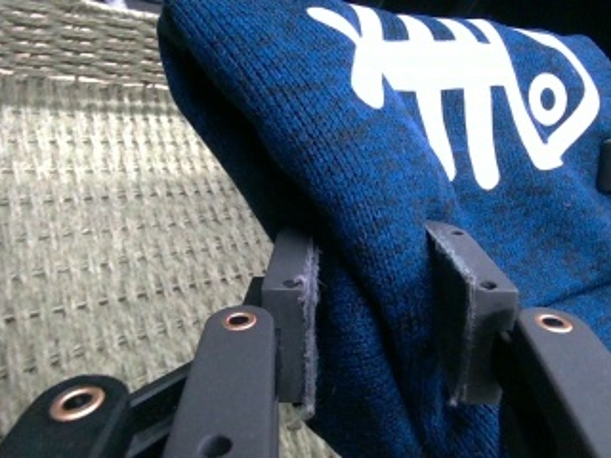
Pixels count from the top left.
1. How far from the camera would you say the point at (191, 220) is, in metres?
0.30
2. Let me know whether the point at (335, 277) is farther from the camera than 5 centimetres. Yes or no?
Yes
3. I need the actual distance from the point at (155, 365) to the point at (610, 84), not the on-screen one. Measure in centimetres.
27
